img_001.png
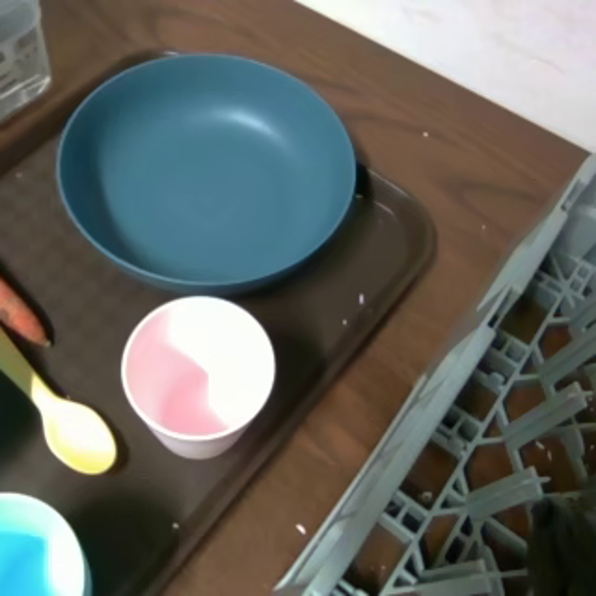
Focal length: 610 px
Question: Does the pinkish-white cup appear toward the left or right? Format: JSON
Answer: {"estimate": "left"}

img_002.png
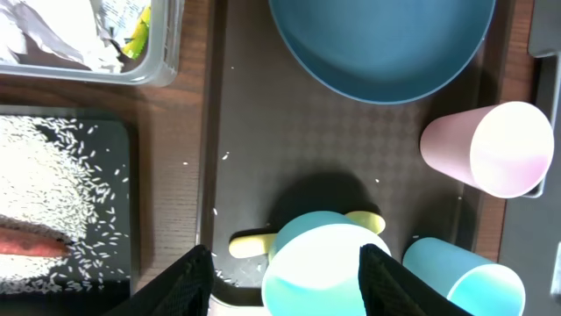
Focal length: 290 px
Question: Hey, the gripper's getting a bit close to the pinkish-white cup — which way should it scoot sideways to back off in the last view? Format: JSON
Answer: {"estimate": "left"}

